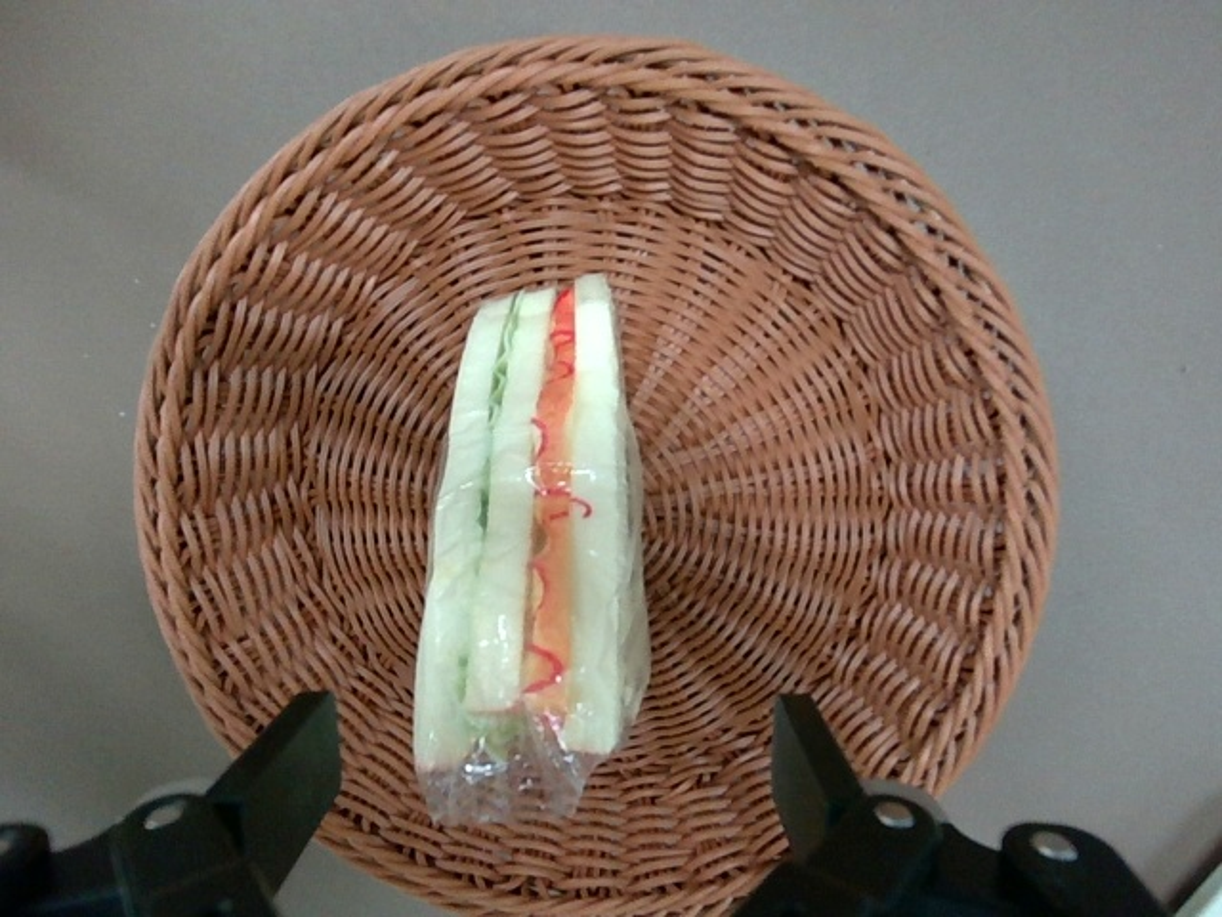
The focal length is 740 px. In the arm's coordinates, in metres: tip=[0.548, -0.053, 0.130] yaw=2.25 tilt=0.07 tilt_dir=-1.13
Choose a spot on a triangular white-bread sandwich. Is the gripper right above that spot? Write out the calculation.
Triangular white-bread sandwich: at (535, 556)
Spot straight below the gripper: (564, 695)
Error right in the image: about -0.009 m
Error up in the image: about 0.027 m
Image right, in the arm's axes = (cos(yaw), sin(yaw)) = (cos(2.25), sin(2.25)) = (-0.628, 0.778)
Image up, in the arm's axes = (-sin(yaw), cos(yaw)) = (-0.778, -0.628)
Move = error right * image right + error up * image up = -0.009 * (-0.628, 0.778) + 0.027 * (-0.778, -0.628) = (-0.015, -0.024) m
New position = tip + move = (0.548, -0.053) + (-0.015, -0.024) = (0.533, -0.077) m
Length of the move = sqrt((-0.015)^2 + (-0.024)^2) = 0.028 m
Lined up (within 0.02 m)? 0.028 >= 0.02, so no
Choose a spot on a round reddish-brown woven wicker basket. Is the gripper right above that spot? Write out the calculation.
Round reddish-brown woven wicker basket: at (842, 383)
Spot straight below the gripper: (564, 695)
Error right in the image: about 0.085 m
Error up in the image: about 0.066 m
Image right, in the arm's axes = (cos(yaw), sin(yaw)) = (cos(2.25), sin(2.25)) = (-0.628, 0.778)
Image up, in the arm's axes = (-sin(yaw), cos(yaw)) = (-0.778, -0.628)
Move = error right * image right + error up * image up = 0.085 * (-0.628, 0.778) + 0.066 * (-0.778, -0.628) = (-0.105, 0.025) m
New position = tip + move = (0.548, -0.053) + (-0.105, 0.025) = (0.443, -0.028) m
Length of the move = sqrt((-0.105)^2 + 0.025^2) = 0.108 m
Lined up (within 0.02 m)? 0.108 >= 0.02, so no
